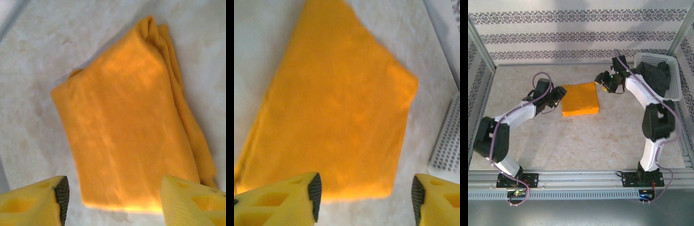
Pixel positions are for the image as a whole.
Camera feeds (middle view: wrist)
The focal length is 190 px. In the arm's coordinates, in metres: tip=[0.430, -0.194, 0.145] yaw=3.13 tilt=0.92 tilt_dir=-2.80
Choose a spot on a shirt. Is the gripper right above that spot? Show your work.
Shirt: pixel (335, 108)
Going straight down, the gripper lands at: (270, 139)
Error right in the image ≈ 0.069 m
Error up in the image ≈ 0.021 m
Image right, in the arm's axes = (cos(yaw), sin(yaw)) = (cos(3.13), sin(3.13)) = (-1.000, 0.012)
Image up, in the arm's axes = (-sin(yaw), cos(yaw)) = (-0.012, -1.000)
Move = error right × image right + error up × image up = 0.069 × (-1.000, 0.012) + 0.021 × (-0.012, -1.000) = (-0.069, -0.020) m
Target = tip + move = (0.430, -0.194) + (-0.069, -0.020) = (0.361, -0.214) m
Distance to move = √((-0.069)² + (-0.020)²) = 0.072 m
Lined up (within 0.02 m)? 0.072 ≥ 0.02, so no
